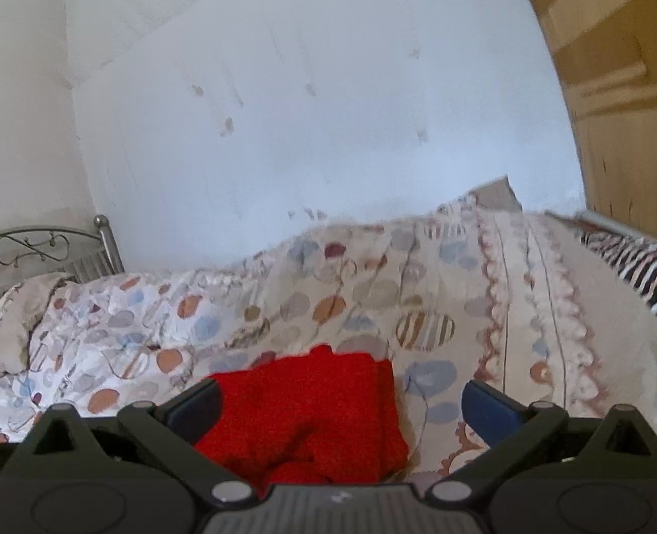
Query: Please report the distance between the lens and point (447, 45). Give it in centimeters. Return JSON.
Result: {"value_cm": 122.9}
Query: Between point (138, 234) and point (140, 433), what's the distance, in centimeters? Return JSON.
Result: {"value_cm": 202.5}
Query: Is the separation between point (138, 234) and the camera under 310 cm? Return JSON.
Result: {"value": true}
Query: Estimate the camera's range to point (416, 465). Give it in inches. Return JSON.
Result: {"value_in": 10.6}
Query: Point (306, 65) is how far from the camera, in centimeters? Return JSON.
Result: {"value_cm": 139.4}
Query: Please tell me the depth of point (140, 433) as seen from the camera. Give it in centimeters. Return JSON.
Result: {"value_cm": 7.1}
